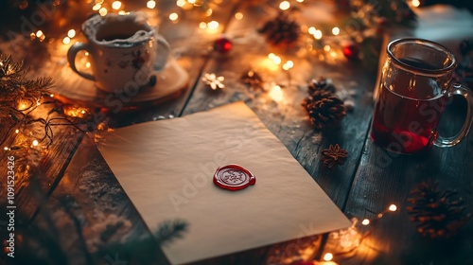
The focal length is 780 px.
Prompt: Width across the pine cone at column 436, row 210, please.
A: 4.5 inches
B: 2.9 inches
C: 1.2 inches
D: 1.9 inches
Response: D: 1.9 inches

Prompt: Tell me how long the round wood coaster is, end to end.
A: 2.7 inches
B: 3.9 inches
C: 5.6 inches
D: 1.8 inches
Response: C: 5.6 inches

Prompt: I'm wondering whether the ceramic mug at column 120, row 52 is less wide than 4 inches.
A: Yes
B: No
Response: A: Yes

Prompt: Say the depth of the pine cone at column 436, row 210.
A: 206.7 inches
B: 27.3 inches
C: 105.2 inches
D: 53.6 inches
Response: B: 27.3 inches

Prompt: Distance of the round wood coaster from the lens?
A: 6.9 inches
B: 32.8 inches
C: 19.5 inches
D: 11.6 inches
Response: B: 32.8 inches

